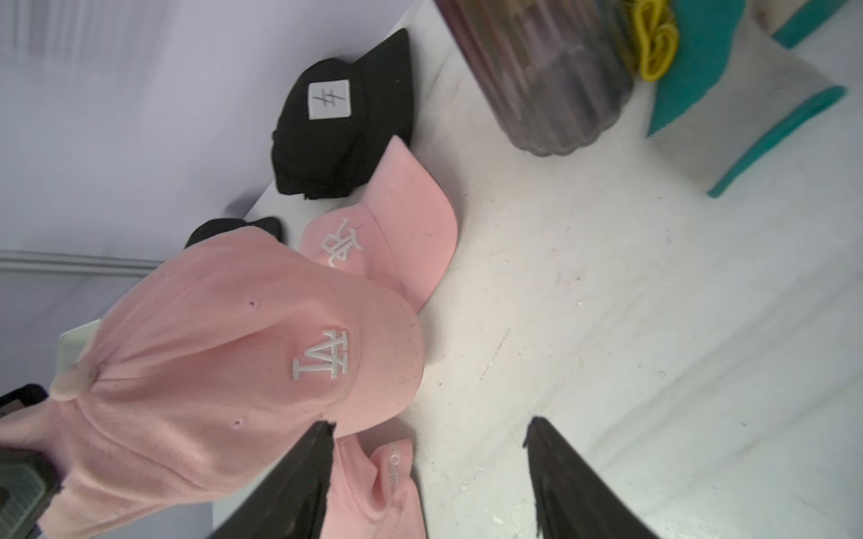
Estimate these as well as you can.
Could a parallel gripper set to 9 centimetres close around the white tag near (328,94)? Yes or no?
yes
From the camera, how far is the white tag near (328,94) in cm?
38.1 centimetres
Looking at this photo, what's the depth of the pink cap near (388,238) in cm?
32.6 centimetres
